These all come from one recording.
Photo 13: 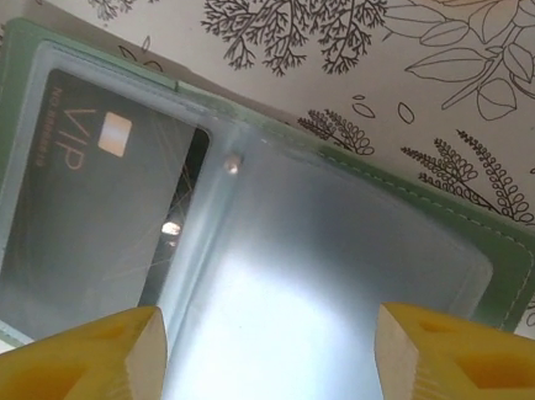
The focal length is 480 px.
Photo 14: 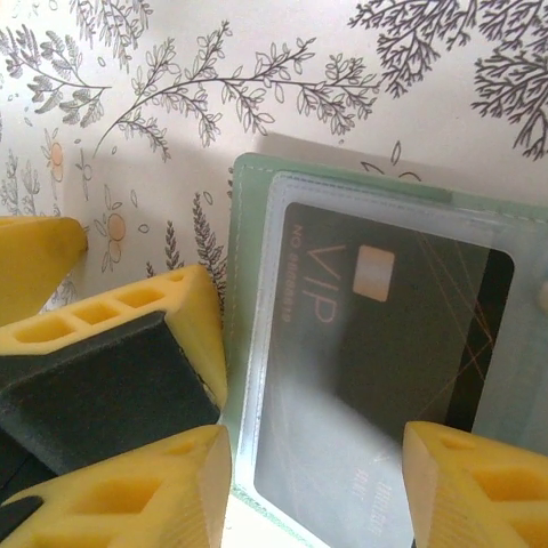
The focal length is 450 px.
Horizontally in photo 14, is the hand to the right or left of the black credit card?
Left

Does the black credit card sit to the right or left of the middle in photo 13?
Left

